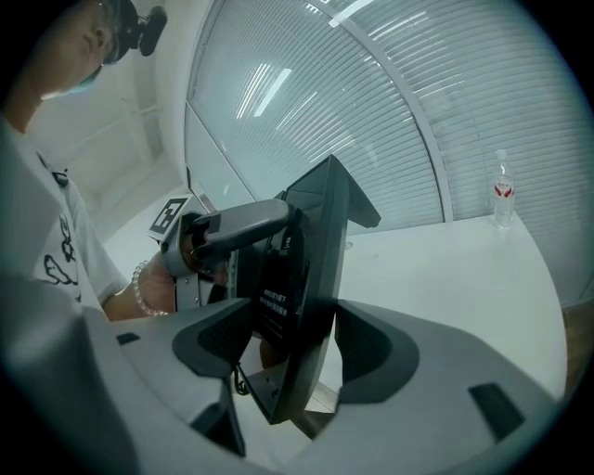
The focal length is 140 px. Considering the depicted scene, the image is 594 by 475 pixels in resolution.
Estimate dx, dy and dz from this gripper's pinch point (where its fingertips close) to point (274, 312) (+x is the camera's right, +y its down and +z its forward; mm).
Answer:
(-13, 15, 7)

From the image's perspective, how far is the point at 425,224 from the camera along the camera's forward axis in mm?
476

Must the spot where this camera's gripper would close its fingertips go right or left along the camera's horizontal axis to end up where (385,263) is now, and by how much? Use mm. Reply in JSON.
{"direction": "right", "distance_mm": 319}

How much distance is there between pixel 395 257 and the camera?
43.5cm

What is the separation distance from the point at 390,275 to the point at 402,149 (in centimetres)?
43.5

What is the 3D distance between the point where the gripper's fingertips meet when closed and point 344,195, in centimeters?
10.2

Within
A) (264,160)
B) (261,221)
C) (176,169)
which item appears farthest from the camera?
(176,169)

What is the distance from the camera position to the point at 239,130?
724 millimetres

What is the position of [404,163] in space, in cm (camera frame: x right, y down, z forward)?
(38.9, -26.0, 40.6)

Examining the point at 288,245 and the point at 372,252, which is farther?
the point at 372,252

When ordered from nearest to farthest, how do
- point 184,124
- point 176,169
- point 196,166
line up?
point 184,124
point 196,166
point 176,169

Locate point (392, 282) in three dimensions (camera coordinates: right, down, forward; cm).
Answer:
(29.3, 14.7, 37.4)

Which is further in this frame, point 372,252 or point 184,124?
point 184,124

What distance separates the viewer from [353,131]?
440 millimetres

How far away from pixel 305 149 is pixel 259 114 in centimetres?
33.2

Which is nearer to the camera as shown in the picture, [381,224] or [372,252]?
[372,252]

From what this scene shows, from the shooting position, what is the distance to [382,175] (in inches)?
19.02

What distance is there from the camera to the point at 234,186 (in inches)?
46.03

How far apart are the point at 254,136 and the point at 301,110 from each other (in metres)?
0.35

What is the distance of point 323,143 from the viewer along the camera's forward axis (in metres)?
0.54

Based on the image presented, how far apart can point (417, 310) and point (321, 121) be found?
2.347 feet

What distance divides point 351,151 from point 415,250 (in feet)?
1.46

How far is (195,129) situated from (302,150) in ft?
4.02

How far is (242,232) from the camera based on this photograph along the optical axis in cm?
10.4

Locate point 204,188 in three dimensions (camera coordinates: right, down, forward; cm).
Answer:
(-131.1, -65.3, 172.3)

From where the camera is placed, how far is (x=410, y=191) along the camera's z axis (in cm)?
44.8

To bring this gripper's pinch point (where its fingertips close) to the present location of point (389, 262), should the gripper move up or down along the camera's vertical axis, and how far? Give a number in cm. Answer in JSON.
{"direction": "down", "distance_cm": 4.3}
